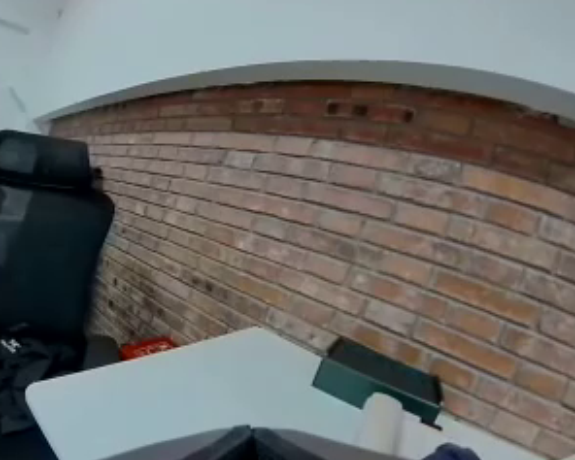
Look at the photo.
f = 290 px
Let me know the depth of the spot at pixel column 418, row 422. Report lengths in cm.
Roughly 37.6 centimetres from the viewpoint.
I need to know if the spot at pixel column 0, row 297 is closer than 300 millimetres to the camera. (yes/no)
no
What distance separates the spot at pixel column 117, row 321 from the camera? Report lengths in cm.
The depth is 117.3 centimetres.
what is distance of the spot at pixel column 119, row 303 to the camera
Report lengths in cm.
About 117.4 centimetres.
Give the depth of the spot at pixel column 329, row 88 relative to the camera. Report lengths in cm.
Its depth is about 80.0 centimetres.
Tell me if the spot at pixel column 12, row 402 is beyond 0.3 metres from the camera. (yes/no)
yes
